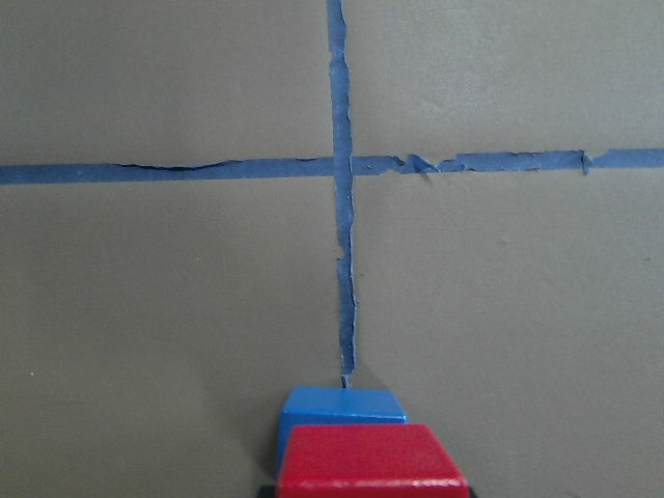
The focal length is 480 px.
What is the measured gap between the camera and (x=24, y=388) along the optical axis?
0.235 meters

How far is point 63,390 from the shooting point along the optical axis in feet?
0.771

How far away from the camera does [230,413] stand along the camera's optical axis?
235mm

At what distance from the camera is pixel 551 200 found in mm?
249

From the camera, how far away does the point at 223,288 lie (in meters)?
0.242

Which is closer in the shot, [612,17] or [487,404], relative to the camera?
[487,404]

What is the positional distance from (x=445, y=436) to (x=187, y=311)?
0.462 feet

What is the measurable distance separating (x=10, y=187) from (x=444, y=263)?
0.736 ft

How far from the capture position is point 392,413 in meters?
0.193

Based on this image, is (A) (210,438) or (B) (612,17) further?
(B) (612,17)

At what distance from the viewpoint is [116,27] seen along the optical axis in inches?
10.07

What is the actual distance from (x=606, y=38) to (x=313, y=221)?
0.612 feet

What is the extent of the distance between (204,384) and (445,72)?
202 millimetres

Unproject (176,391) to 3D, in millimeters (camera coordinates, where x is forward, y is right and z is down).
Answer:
(236, -76, 68)

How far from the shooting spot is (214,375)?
23.7 cm

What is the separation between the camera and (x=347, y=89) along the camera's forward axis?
0.254 m

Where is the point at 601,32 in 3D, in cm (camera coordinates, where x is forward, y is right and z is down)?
(25.9, 14.5, -11.8)

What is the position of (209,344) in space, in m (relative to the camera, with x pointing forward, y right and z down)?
(0.238, -0.061, 0.046)

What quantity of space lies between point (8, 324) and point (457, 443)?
228 millimetres

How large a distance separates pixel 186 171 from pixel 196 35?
0.243ft
